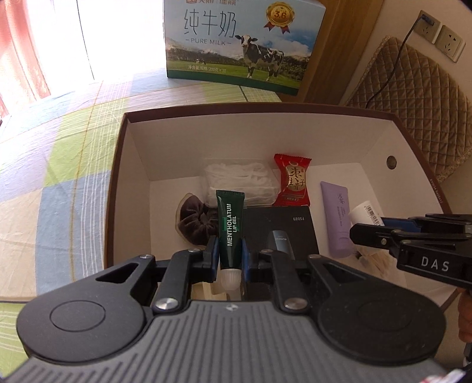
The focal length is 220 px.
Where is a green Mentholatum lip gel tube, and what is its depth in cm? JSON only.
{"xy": [230, 224], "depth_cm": 13.6}
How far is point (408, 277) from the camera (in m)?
0.221
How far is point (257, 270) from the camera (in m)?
0.096
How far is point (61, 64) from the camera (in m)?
0.905
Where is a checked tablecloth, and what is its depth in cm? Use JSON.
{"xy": [59, 165], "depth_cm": 26.9}
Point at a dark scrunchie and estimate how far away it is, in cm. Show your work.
Pixel: (193, 224)
Endpoints: (187, 241), (207, 205)
Size in the image = sqrt((207 - 187)^2 + (241 - 205)^2) = 41 px
Real size: about 4.3 cm
Depth = focal length * real size / size in the image = 220 * 4.3 / 41 = 23.1 cm
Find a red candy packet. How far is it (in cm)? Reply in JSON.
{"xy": [292, 181], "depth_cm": 25.7}
